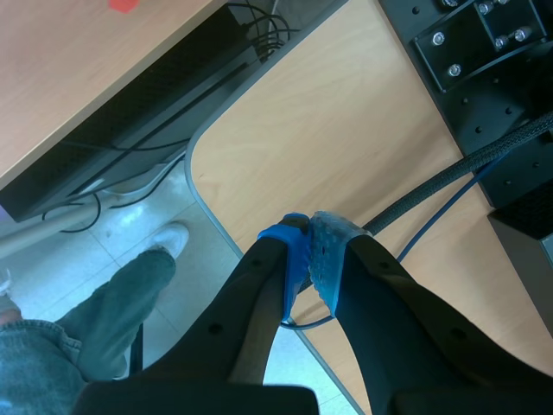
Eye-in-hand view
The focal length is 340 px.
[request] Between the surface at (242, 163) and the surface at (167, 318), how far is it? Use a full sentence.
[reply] From the surface at (167, 318) to the surface at (242, 163) it is 0.988 m.
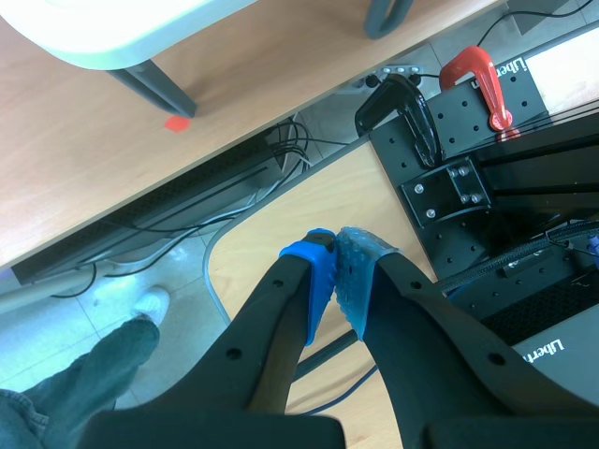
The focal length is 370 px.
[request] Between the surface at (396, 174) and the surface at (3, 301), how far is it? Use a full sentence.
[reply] From the surface at (3, 301) to the surface at (396, 174) it is 0.757 m.
